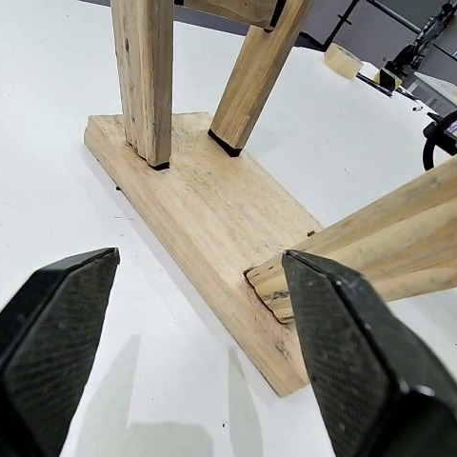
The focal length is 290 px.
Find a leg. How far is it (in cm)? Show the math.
Pixel: (266, 49)
Endpoints: (236, 60), (275, 79)
Apparent size = sqrt((275 - 236)**2 + (79 - 60)**2) = 43 px
Actual size ~ 3.5 cm
Distance = focal length * actual size / apparent size = 290 * 3.5 / 43 = 23.6 cm
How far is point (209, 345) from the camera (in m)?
0.177
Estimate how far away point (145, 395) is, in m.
0.146
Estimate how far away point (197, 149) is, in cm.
25.8
